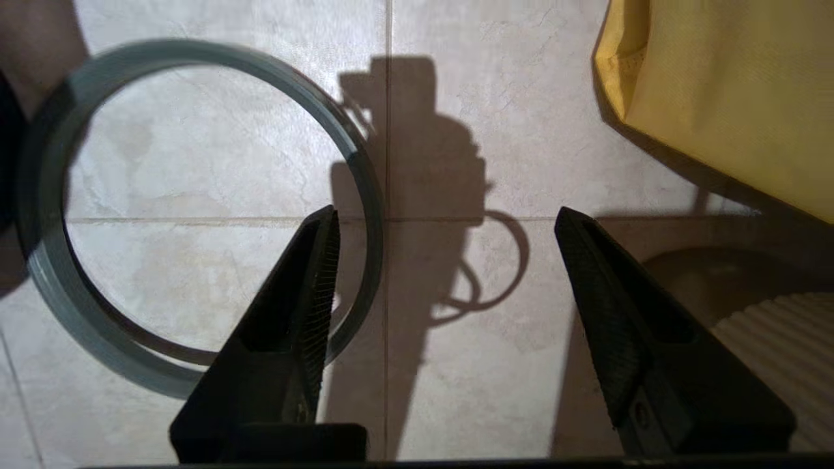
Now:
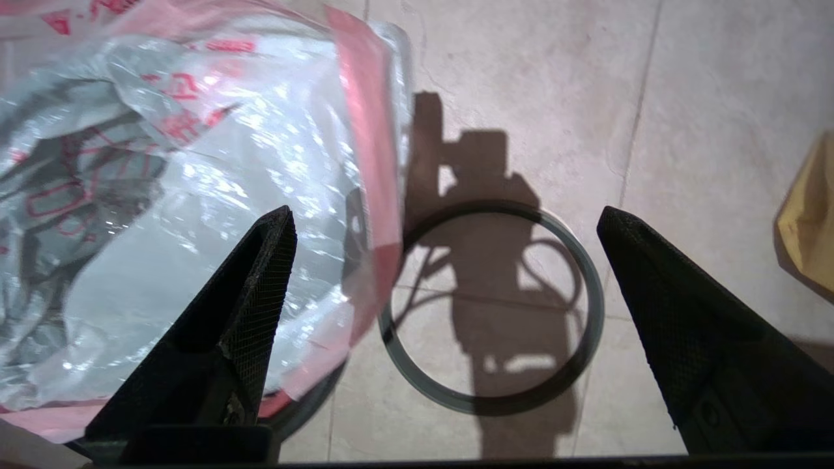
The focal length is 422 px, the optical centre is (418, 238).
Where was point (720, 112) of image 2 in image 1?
out of view
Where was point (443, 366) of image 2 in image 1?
[181, 327]
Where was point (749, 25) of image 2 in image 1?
out of view
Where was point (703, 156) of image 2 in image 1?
out of view
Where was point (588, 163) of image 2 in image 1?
out of view
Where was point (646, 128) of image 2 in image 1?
out of view
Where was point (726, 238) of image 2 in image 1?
[535, 88]
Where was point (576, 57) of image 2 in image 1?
out of view
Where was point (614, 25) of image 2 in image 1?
out of view
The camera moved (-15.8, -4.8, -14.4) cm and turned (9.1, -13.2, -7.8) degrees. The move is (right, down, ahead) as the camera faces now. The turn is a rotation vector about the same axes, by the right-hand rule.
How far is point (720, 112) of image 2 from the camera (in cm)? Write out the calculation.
Match in image 1: out of view, so can't triangulate
Depth by eye ≈ 42.8 cm
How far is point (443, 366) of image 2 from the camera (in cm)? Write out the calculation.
Match in image 1: (181, 327)
Lens distortion: small
Without the rotation = (181, 327) rotated by (-9.1, 13.2, 7.8) degrees = (276, 362)
Shift in x = 276 - 443 = -167 px
Pixels from centre = 276 - 418 = -142 px
Depth = (focal length * move right - pixels from centre * move ahead) / shift = (422 * (-15.8) - (-142) * (-14.4)) / (-167) = (-6667.6 - 2044.8) / (-167) = -8712.4 / (-167) = 52.2 cm
